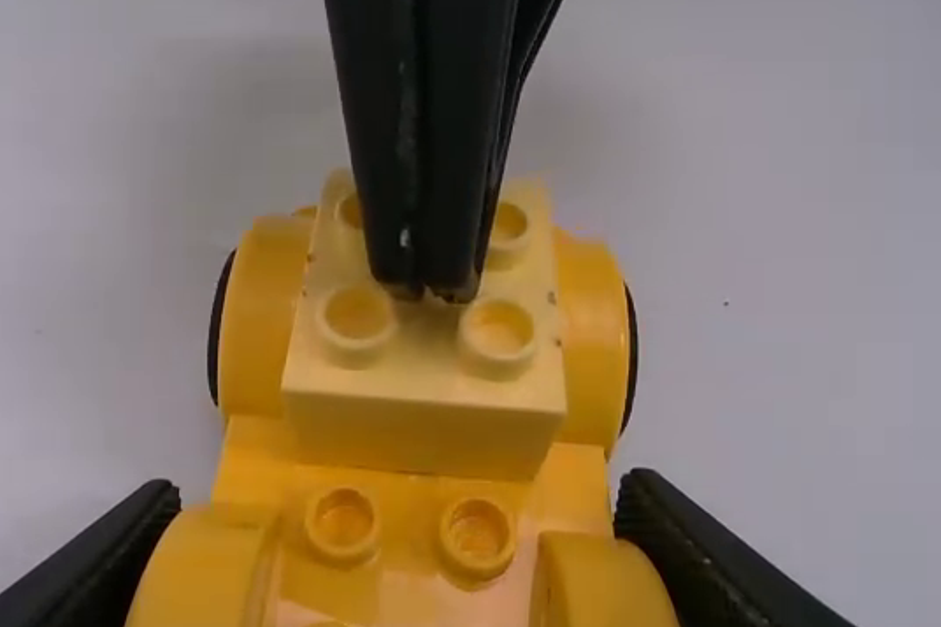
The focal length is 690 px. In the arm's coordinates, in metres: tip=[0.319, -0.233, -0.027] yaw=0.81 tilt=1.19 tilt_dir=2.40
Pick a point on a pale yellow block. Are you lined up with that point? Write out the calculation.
Pale yellow block: pixel (423, 396)
Spot straight below the gripper: (397, 513)
Offset right in the picture ≈ 0.004 m
Offset up in the picture ≈ 0.002 m
Picture right, in the arm's axes = (cos(yaw), sin(yaw)) = (cos(0.81), sin(0.81)) = (0.689, 0.724)
Picture up, in the arm's axes = (-sin(yaw), cos(yaw)) = (-0.724, 0.689)
Move = offset right × picture right + offset up × picture up = 0.004 × (0.689, 0.724) + 0.002 × (-0.724, 0.689) = (0.001, 0.004) m
Goal = tip + move = (0.319, -0.233) + (0.001, 0.004) = (0.320, -0.229) m
Length of the move = √(0.001² + 0.004²) = 0.004 m
Lined up (within 0.02 m)? 0.004 < 0.02, so yes
